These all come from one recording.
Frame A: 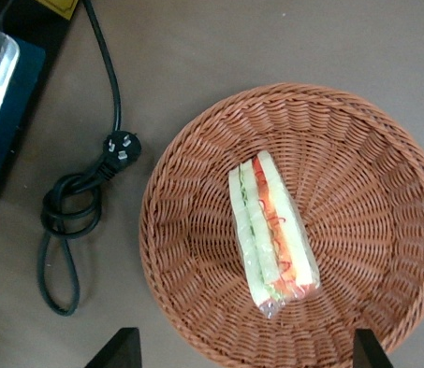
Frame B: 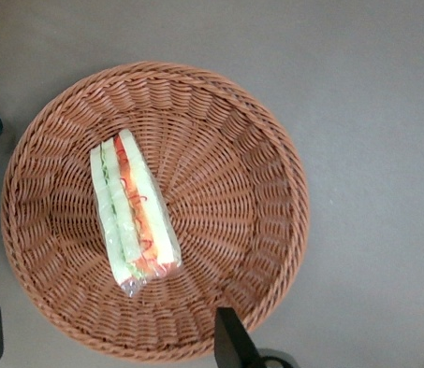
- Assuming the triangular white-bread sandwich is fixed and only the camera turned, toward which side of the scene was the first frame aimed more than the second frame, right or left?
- Left.
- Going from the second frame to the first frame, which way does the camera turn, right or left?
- Left.
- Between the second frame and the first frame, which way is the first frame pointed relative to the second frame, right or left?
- Left.
